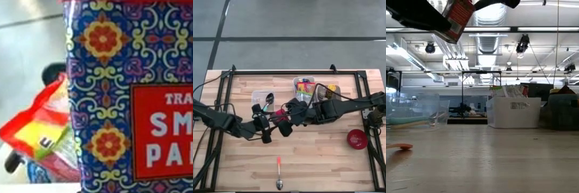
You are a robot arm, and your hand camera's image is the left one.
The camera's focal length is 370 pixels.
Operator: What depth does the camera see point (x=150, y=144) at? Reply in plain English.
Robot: From the viewpoint of this photo, point (x=150, y=144) is 0.075 meters away.
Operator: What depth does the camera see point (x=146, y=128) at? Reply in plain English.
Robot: From the viewpoint of this photo, point (x=146, y=128) is 0.075 meters away.
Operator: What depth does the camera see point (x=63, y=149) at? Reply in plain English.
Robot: From the viewpoint of this photo, point (x=63, y=149) is 0.329 meters away.
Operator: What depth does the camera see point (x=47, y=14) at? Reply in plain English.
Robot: From the viewpoint of this photo, point (x=47, y=14) is 4.219 meters away.
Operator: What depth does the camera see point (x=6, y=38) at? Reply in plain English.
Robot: From the viewpoint of this photo, point (x=6, y=38) is 4.210 meters away.
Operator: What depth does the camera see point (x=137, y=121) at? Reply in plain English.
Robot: From the viewpoint of this photo, point (x=137, y=121) is 0.075 meters away.
